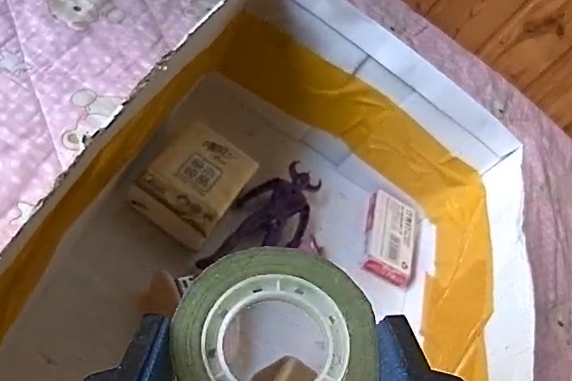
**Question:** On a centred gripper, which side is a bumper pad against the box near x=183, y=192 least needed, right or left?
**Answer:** Right

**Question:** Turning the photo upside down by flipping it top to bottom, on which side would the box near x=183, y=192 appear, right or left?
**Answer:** Left

